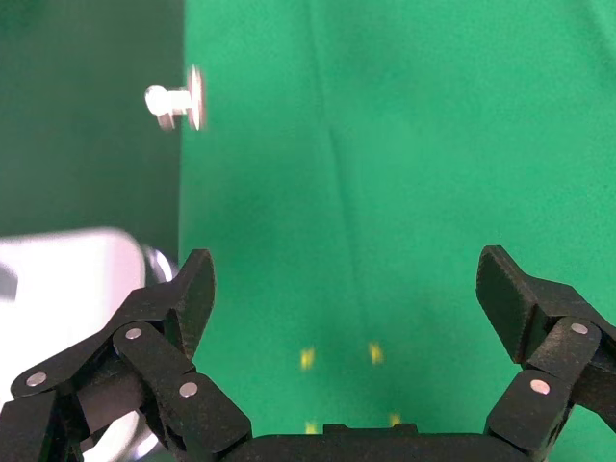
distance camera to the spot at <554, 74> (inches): 18.1
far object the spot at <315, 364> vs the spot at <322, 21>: spot at <322, 21>
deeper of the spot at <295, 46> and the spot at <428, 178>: spot at <295, 46>
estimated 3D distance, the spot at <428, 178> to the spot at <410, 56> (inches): 6.2
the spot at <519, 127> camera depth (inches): 17.6
